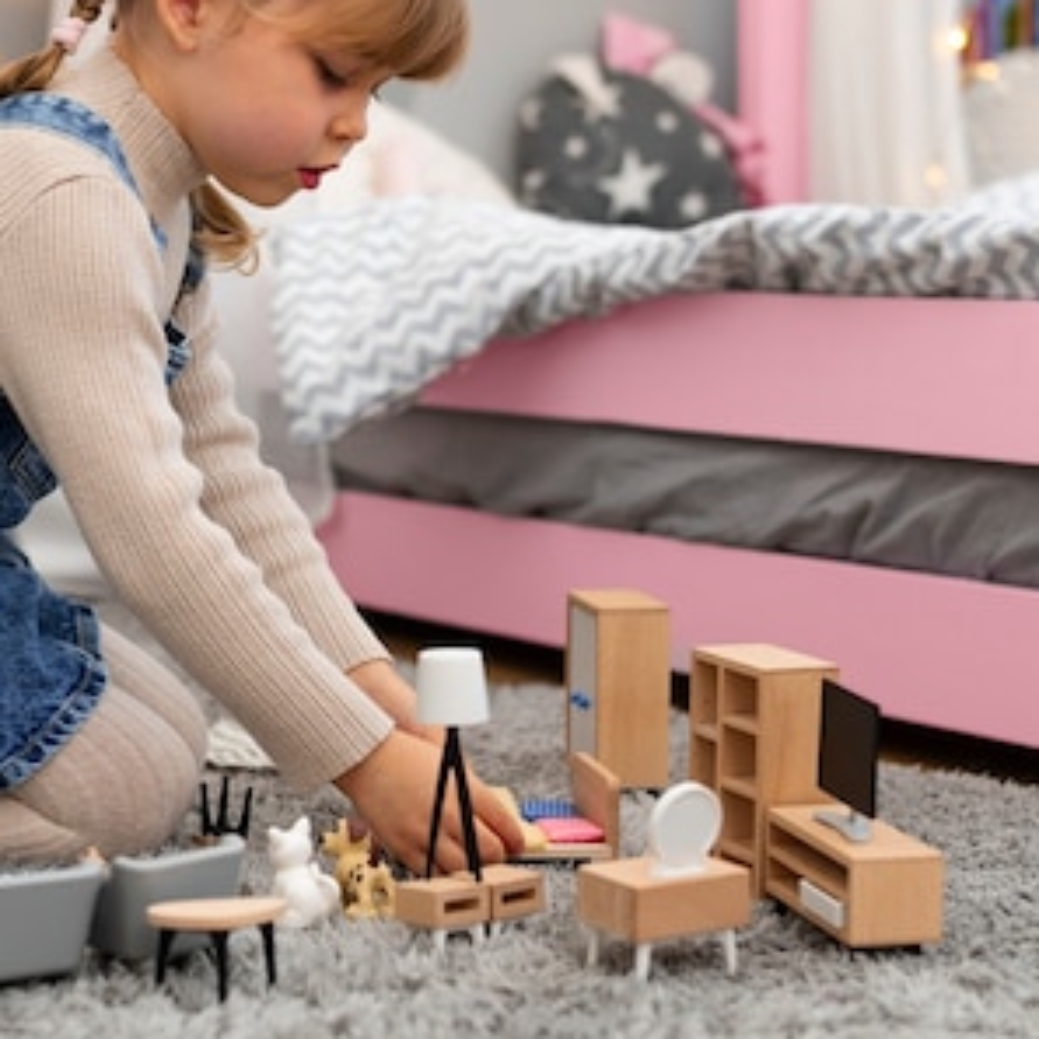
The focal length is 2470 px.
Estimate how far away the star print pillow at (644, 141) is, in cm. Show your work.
Edge pixels: (512, 154), (735, 154)
Real span ≈ 25.0 cm
Span in the image = 735 − 512 = 223 px
Distance = focal length × real span ÷ span in the image = 2470 × 25.0 ÷ 223 = 276.9 cm
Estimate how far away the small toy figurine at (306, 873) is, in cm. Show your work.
Edge pixels: (275, 825), (308, 928)
Real span ≈ 5.1 cm
Span in the image = √((308 − 275)² + (928 − 825)²) = 108 px
Distance = focal length × real span ÷ span in the image = 2470 × 5.1 ÷ 108 = 116.6 cm
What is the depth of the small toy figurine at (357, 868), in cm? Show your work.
Edge pixels: (340, 818), (379, 919)
Real span ≈ 5.3 cm
Span in the image = √((379 − 340)² + (919 − 818)²) = 108 px
Distance = focal length × real span ÷ span in the image = 2470 × 5.3 ÷ 108 = 121.2 cm
